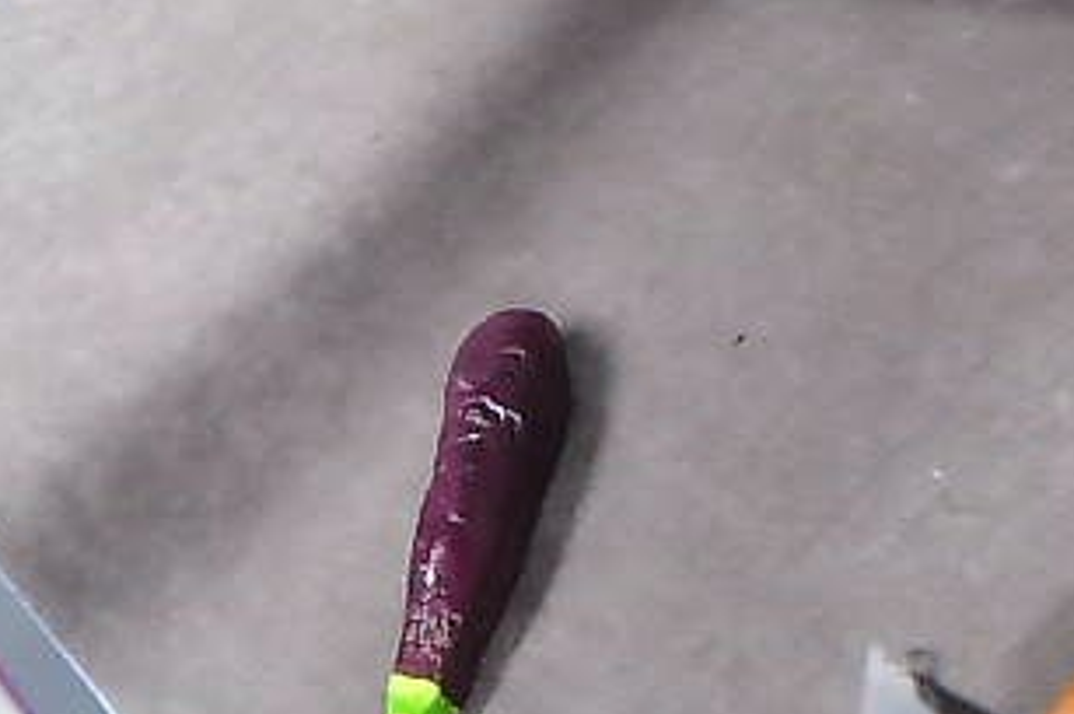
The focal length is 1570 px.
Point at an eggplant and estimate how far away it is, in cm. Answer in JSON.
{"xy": [502, 439], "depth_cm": 54.4}
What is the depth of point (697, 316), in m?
0.58
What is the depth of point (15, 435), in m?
0.72
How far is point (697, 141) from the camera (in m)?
0.62
